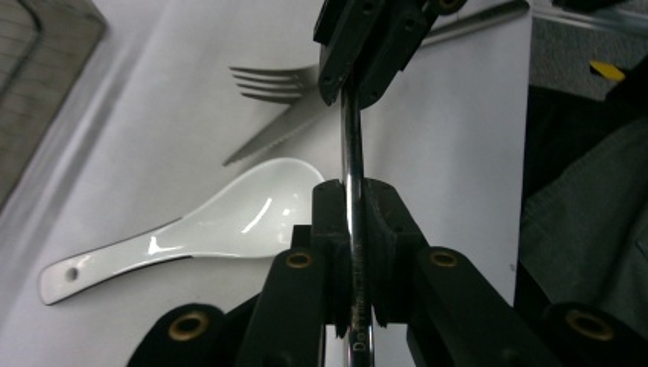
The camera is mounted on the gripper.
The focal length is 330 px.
1. What's the camera-distance offset of the white ceramic spoon at (230, 222) beyond the thin shiny metal stick at (352, 138), in centimeters?
Roughly 5.0 cm.
2. Would you say the fork at (268, 83) sits under 13 cm away from the camera?
Nope.
3. Please tell me whether pixel (445, 100) or pixel (569, 113) is farther from the camera.
Pixel (569, 113).
4. Is the knife at (268, 138) nearer than 30 cm to the camera or not?
Yep.
5. From the white ceramic spoon at (230, 222), how far is the thin shiny metal stick at (352, 138), in centimeters?
Roughly 7.9 cm.
6. Estimate depth: pixel (463, 63). Give it in centimeters.
Roughly 19.6 cm.
7. Give me the range from the camera to pixel (578, 138). Give it in centimeters.
Roughly 24.5 cm.
